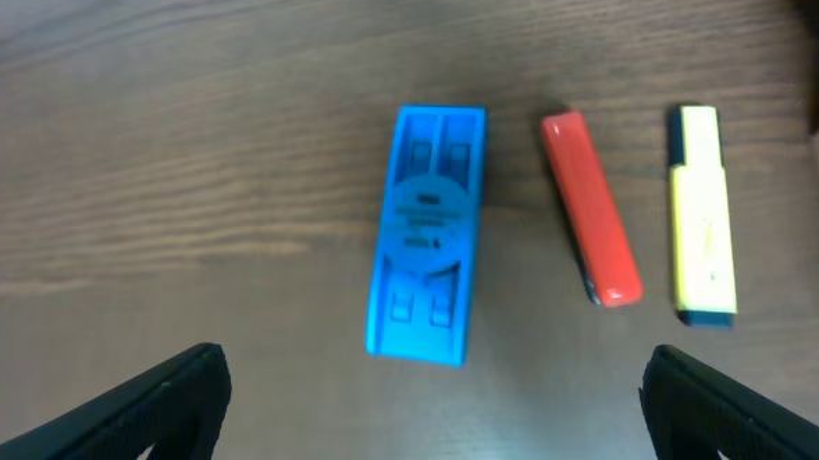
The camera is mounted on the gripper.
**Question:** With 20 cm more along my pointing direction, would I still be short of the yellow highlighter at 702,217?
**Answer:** No

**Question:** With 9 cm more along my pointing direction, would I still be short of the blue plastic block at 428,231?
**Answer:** Yes

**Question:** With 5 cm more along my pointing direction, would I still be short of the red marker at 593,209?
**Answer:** Yes

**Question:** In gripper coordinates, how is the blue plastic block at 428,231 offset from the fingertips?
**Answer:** Left: 0.1 cm, down: 4.3 cm and forward: 13.9 cm

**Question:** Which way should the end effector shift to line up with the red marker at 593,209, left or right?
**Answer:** right

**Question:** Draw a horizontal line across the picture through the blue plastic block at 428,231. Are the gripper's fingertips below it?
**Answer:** Yes

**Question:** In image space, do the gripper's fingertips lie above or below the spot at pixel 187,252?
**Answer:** Below

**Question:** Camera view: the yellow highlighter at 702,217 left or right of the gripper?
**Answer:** right

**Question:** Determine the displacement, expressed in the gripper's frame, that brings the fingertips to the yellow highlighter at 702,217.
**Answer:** Right: 13.8 cm, down: 3.1 cm and forward: 13.3 cm

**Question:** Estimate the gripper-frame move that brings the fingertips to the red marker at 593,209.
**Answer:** Right: 7.8 cm, down: 2.3 cm and forward: 12.5 cm

